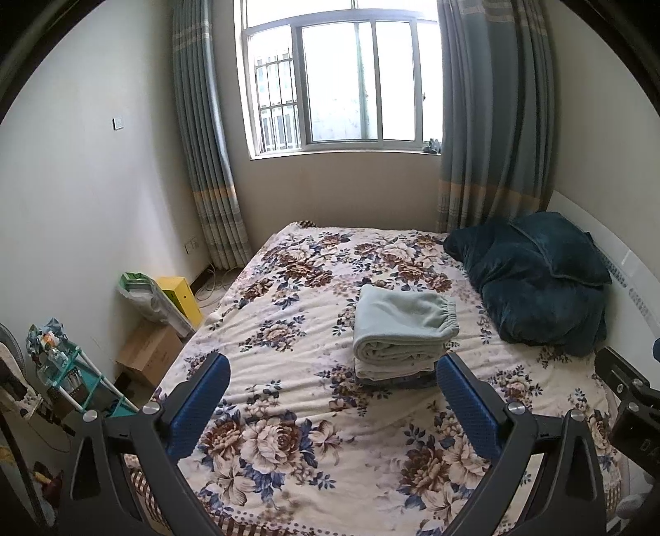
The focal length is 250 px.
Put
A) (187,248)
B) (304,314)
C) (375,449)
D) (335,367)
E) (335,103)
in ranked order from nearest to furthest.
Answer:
(375,449) < (335,367) < (304,314) < (335,103) < (187,248)

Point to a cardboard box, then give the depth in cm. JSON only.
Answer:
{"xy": [151, 355], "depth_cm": 119.2}

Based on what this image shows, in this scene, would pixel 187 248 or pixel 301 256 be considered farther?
pixel 187 248

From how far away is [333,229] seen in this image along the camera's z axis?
167.9 centimetres

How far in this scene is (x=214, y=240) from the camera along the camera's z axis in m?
2.110

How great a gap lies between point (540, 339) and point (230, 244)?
7.552ft

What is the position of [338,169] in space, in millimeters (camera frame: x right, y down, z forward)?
(47, -820, 1783)

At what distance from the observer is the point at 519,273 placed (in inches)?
33.30

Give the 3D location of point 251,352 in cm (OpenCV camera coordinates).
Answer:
(-30.6, 27.9, 88.6)

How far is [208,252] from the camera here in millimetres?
2281

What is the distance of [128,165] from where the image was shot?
3.895 feet

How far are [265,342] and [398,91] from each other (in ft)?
5.892

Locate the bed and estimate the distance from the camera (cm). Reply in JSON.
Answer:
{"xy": [289, 412], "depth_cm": 68.7}

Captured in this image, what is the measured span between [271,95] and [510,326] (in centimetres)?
223.0

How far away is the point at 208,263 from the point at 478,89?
2686 mm

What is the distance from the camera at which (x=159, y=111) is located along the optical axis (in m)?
1.287

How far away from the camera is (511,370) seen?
0.715 metres

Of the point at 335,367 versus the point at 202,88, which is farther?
the point at 202,88

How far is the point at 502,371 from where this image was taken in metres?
0.725

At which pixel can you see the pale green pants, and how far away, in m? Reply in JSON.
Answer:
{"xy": [402, 324], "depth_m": 0.664}
